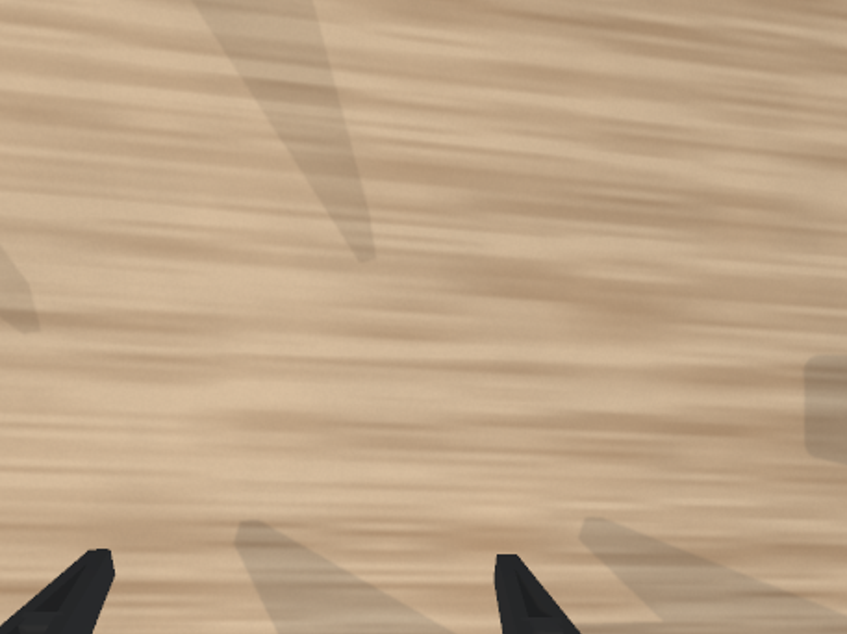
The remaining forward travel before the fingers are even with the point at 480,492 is 3 centimetres.
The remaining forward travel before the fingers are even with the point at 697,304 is 6 centimetres.
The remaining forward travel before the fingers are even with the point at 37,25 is 6 centimetres.
